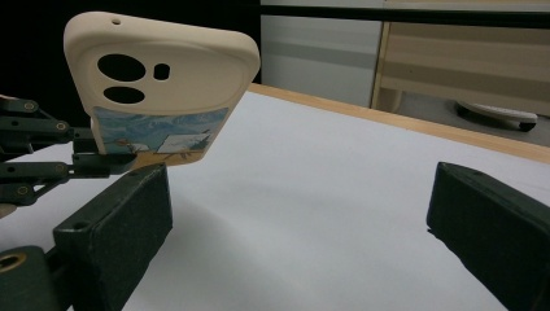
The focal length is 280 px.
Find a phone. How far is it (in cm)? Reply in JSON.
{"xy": [169, 112], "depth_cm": 16.1}
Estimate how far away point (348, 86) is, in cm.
154.8
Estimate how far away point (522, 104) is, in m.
1.160
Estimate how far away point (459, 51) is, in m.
1.201
